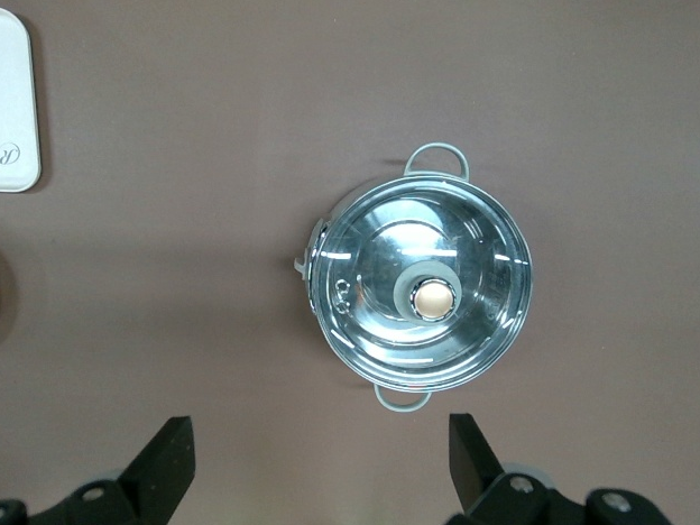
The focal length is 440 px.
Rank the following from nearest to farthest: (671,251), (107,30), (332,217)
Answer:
(332,217) → (107,30) → (671,251)

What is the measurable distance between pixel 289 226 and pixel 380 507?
0.440 m

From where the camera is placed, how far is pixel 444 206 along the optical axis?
53.2cm

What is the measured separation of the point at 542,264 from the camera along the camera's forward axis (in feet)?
1.968

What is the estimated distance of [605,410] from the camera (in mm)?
635

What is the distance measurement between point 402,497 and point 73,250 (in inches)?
22.98

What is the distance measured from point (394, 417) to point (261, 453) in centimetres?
19.9

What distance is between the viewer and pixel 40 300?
0.584 metres

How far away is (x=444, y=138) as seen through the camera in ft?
1.875

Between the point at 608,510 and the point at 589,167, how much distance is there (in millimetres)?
588

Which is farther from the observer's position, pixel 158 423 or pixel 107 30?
pixel 158 423

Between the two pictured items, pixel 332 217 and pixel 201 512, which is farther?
pixel 201 512

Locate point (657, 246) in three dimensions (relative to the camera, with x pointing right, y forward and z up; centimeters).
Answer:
(43.1, 60.2, 2.3)

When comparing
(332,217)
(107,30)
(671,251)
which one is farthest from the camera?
(671,251)

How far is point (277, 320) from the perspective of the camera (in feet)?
1.969

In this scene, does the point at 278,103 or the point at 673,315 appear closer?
the point at 278,103

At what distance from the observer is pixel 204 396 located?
2.005 feet

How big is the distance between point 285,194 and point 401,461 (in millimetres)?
420

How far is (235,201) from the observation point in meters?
0.575

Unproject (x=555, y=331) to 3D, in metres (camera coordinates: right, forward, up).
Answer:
(0.293, 0.615, -0.099)

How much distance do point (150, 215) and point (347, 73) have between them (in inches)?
12.49

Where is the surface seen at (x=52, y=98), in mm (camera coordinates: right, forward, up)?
(-378, 547, 208)

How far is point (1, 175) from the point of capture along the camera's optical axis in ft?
1.814
